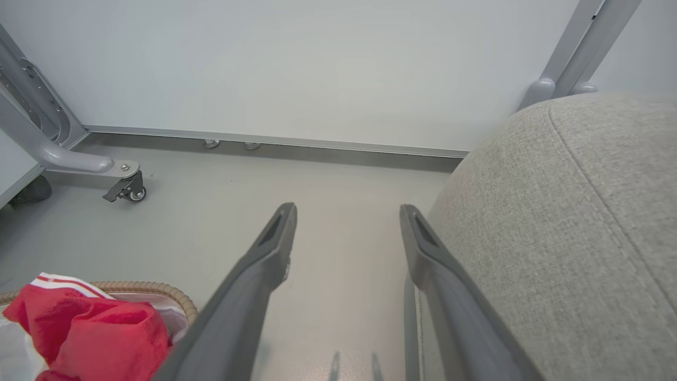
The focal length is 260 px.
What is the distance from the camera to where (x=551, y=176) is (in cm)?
14.6

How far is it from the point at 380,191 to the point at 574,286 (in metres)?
0.44

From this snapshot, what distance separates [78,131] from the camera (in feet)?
1.93

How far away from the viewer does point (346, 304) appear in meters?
0.40

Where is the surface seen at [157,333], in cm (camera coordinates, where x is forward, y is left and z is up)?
(21.9, 15.7, -12.6)

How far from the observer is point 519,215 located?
0.495 feet

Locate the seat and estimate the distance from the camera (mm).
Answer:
(555,212), 134 mm

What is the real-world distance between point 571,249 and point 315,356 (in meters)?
0.34

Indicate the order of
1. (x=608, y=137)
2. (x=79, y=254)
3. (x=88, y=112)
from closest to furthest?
(x=608, y=137) < (x=79, y=254) < (x=88, y=112)

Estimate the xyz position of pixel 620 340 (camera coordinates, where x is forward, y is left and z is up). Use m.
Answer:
(0.091, -0.107, -0.057)

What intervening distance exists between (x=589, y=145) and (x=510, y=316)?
0.11m

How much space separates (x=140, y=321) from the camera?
232 mm

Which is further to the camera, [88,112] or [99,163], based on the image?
[88,112]

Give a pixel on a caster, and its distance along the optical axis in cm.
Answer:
(125, 185), 49.9 cm

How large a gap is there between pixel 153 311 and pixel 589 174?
1.105 feet

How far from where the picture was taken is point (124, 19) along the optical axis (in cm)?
40.6

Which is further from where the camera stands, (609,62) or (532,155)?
(609,62)

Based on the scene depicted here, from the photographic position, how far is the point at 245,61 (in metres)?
0.44

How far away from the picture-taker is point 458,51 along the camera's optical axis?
1.280 ft

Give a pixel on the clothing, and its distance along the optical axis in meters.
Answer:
[94,333], 0.215 meters
